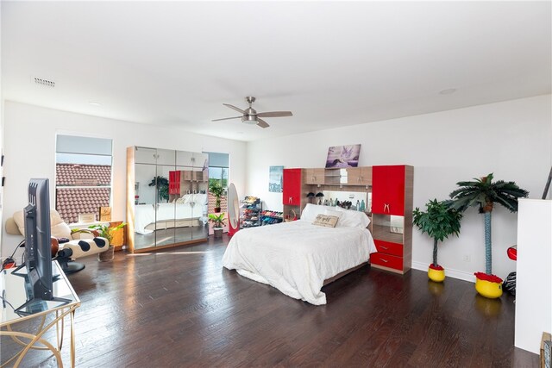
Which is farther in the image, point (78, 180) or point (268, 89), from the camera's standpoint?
point (78, 180)

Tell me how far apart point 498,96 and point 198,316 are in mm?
4877

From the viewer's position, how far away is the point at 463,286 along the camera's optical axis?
385cm

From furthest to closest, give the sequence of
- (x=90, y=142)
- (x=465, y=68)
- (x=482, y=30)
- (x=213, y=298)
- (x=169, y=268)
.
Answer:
(x=90, y=142) → (x=169, y=268) → (x=213, y=298) → (x=465, y=68) → (x=482, y=30)

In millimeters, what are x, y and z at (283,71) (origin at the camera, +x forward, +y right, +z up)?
(2912, 84, 1281)

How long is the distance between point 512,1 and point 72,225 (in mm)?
6779

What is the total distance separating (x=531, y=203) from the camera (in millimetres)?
2447

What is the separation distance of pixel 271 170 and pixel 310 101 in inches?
135

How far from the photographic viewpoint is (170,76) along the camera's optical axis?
121 inches

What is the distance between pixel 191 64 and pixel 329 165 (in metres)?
3.81

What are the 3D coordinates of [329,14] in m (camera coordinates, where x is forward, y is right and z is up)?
(1.92, 0.41, 1.28)

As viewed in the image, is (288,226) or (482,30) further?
(288,226)

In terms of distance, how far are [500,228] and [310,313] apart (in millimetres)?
3198

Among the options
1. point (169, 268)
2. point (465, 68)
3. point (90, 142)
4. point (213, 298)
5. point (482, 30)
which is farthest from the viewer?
point (90, 142)

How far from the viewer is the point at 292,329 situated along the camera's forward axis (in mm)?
2646

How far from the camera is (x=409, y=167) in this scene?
4512mm

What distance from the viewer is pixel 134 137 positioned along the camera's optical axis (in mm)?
5672

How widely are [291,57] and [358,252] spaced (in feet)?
10.7

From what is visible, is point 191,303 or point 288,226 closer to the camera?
point 191,303

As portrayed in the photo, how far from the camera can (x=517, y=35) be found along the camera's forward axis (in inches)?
84.6

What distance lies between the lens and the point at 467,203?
3.63 m

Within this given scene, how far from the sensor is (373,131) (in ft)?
17.1

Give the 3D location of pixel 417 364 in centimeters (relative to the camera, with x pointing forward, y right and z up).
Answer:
(215, 119, -153)
